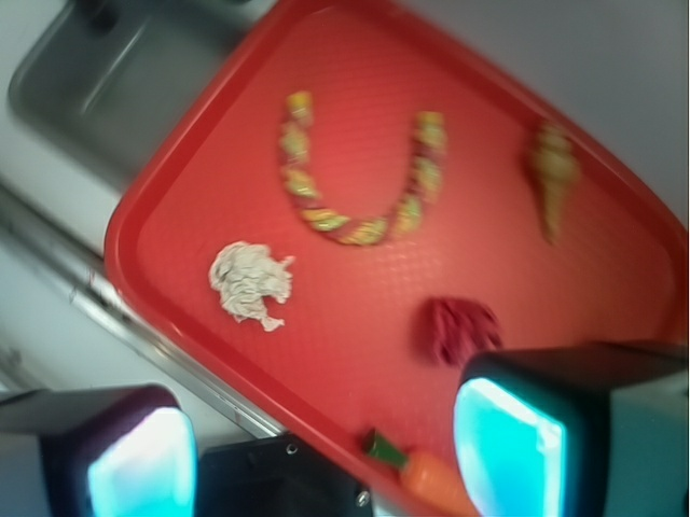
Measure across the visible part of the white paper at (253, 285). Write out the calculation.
Physical span ≈ 5.3 cm
Endpoints: (208, 275), (290, 293)
Span in pixels = √((290 - 208)² + (293 - 275)²) = 84 px
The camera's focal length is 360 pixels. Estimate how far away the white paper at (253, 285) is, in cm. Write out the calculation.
Distance = focal length · physical span / span in pixels = 360 · 5.3 / 84 = 22.7 cm
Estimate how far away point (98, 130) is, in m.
0.26
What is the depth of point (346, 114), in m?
0.26
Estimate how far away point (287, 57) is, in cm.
25.7
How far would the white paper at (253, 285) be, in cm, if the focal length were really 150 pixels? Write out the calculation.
Distance = focal length · physical span / span in pixels = 150 · 5.3 / 84 = 9.5 cm
